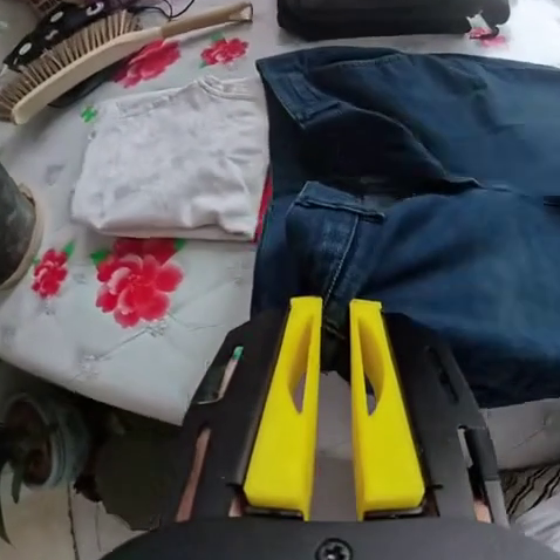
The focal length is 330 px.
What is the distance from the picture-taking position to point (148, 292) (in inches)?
18.63

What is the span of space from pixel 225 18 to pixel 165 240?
497 mm

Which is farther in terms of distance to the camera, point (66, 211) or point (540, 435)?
point (66, 211)

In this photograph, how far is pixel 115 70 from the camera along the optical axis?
0.62m

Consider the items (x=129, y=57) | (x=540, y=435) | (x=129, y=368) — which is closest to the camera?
(x=540, y=435)

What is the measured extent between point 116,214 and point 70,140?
301 mm

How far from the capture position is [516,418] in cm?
32.7

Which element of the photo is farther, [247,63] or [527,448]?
[247,63]

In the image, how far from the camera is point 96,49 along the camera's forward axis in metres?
0.56

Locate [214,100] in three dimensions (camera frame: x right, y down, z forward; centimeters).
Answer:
(-11.8, -29.7, 50.9)

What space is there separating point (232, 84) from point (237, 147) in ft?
0.47

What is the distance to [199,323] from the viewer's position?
0.44 meters

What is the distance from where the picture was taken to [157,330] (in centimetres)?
45.3

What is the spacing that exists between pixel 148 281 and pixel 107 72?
0.52 m

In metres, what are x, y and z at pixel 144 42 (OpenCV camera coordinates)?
(-0.308, -0.496, 0.580)

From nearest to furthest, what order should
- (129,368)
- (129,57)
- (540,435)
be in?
(540,435) < (129,368) < (129,57)

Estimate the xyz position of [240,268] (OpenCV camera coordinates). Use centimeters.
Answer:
(-5.4, -1.5, 45.6)

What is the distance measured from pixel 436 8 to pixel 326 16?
0.706 ft

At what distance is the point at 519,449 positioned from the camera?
31.9 centimetres

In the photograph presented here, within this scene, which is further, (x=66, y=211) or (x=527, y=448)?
(x=66, y=211)

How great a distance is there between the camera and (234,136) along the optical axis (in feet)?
1.53

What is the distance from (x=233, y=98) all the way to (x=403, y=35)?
0.37 meters

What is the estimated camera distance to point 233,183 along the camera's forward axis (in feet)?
1.49
